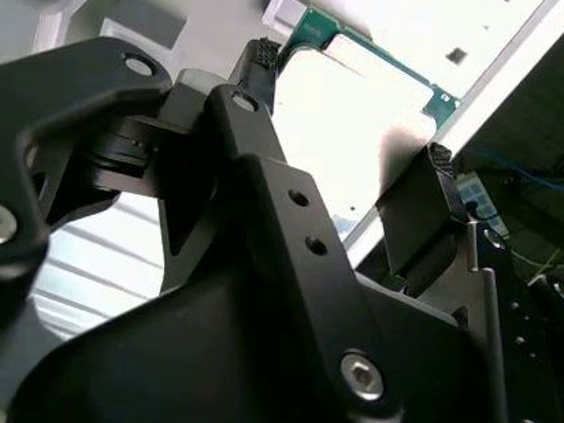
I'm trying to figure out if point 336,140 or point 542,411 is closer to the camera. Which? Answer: point 542,411
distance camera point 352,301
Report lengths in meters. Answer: 0.078 meters
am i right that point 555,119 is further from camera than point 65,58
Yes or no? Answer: yes
